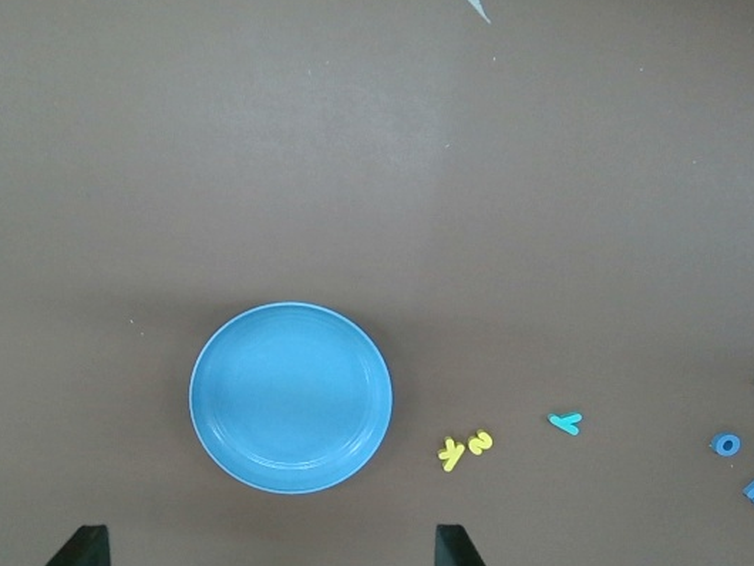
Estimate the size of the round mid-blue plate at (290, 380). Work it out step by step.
Physical span ≈ 19.7 cm
Opposite edges: (189, 398), (391, 398)
Apparent span = 391 - 189 = 202 px
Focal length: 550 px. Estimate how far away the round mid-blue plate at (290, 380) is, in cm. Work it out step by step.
Distance from the camera = focal length · physical span / apparent span = 550 · 19.7 / 202 = 53.6 cm
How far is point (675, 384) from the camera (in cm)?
56.3
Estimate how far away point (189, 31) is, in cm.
48.4
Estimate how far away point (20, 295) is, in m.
0.536
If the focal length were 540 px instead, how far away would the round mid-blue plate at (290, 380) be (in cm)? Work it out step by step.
Distance from the camera = focal length · physical span / apparent span = 540 · 19.7 / 202 = 52.7 cm
